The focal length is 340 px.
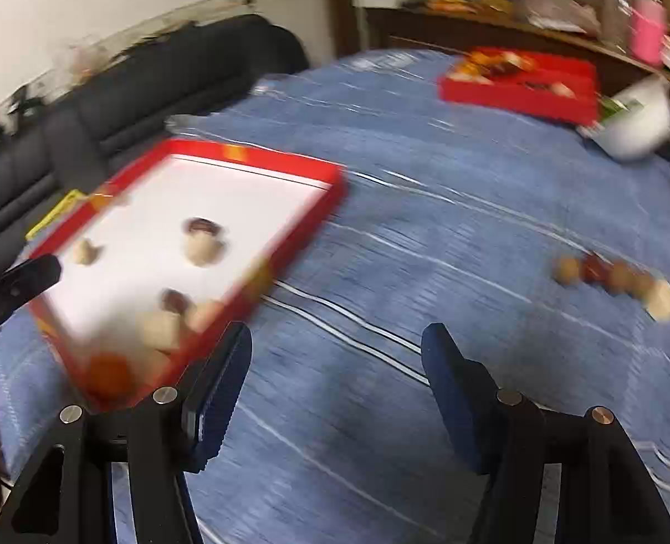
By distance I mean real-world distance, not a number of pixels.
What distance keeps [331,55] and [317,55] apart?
7.0 cm

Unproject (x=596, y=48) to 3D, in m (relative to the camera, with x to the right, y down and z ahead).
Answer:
(0.562, -0.462, 0.443)

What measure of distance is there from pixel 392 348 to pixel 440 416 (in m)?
0.050

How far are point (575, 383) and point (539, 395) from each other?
0.088 ft

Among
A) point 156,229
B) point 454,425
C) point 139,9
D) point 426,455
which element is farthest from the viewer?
point 139,9

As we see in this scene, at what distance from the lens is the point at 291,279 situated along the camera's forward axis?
244mm

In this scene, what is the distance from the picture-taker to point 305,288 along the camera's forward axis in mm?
236

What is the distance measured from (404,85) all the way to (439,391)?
1.703 ft

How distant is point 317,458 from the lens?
0.516 feet

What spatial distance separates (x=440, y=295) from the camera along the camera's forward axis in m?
0.216

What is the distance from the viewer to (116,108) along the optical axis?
906 millimetres

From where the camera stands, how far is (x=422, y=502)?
13.5 centimetres

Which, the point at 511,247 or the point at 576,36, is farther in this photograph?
the point at 576,36

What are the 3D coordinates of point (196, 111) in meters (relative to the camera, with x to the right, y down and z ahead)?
(-0.506, -0.576, 1.064)

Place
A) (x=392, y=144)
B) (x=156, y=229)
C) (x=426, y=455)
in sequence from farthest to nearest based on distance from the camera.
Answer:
(x=392, y=144) → (x=156, y=229) → (x=426, y=455)

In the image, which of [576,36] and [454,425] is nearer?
[454,425]

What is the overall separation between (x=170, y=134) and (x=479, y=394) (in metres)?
1.216

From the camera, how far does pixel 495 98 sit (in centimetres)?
38.4

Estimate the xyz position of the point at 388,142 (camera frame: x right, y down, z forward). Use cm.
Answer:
(5.8, -13.7, 34.2)

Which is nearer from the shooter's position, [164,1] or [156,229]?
[156,229]

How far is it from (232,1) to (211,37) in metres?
0.291

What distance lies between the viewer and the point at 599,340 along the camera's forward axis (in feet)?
0.558

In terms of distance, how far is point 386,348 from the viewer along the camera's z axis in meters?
0.196
